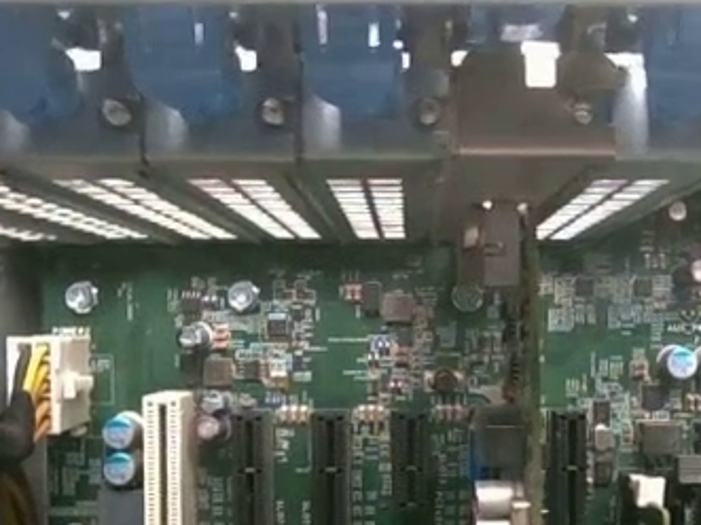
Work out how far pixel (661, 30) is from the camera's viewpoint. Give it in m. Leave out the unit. 0.098
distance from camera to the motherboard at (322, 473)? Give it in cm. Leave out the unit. 21.2
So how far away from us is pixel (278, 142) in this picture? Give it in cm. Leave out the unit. 11.5
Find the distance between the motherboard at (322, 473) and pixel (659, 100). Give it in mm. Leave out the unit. 140
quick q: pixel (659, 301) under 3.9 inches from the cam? no
